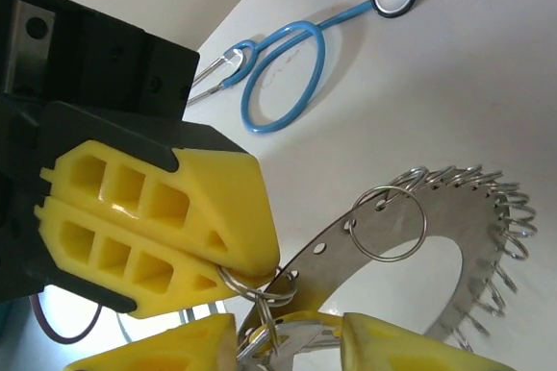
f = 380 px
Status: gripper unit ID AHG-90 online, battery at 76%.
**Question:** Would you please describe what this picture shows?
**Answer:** Yellow-fingered robotic grippers are working with metal rings and a curved metal plate lined with more rings, while a piece of medical equipment lies nearby on a pale surface.

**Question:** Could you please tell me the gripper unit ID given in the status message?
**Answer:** It's AHG-90.

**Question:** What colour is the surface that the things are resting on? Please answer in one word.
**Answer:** White

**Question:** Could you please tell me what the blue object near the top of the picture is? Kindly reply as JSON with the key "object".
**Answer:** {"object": "stethoscope"}

